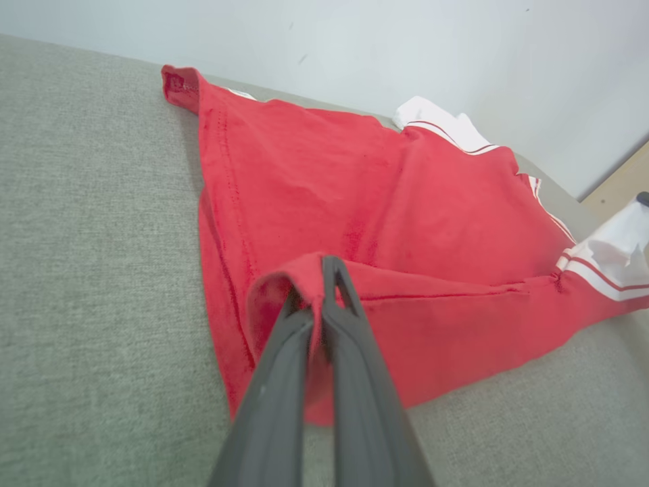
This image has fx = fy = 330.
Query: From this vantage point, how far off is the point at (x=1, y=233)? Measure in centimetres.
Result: roughly 12.8cm
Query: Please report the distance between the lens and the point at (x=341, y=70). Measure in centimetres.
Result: roughly 55.4cm
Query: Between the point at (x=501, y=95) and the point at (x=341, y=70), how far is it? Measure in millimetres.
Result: roughly 399mm
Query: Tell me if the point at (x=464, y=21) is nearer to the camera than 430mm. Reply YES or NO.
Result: NO
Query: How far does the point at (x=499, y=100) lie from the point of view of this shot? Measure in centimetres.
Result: roughly 73.3cm
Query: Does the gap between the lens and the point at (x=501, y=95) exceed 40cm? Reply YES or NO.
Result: YES
